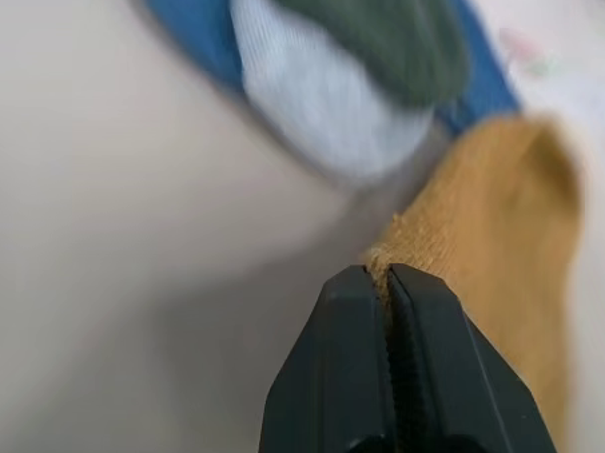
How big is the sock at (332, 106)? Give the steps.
Physical size: about 5.9 cm
Endpoints: (235, 33), (402, 160)
Size in the image = sqrt((402 - 235)^2 + (160 - 33)^2) = 210 px
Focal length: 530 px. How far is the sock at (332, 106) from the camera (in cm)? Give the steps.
Depth = focal length * physical size / size in the image = 530 * 5.9 / 210 = 14.9 cm
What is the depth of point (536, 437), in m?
0.061
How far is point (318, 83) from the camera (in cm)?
14.4
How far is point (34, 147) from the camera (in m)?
0.098
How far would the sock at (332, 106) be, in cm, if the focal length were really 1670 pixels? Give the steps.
Depth = focal length * physical size / size in the image = 1670 * 5.9 / 210 = 46.9 cm
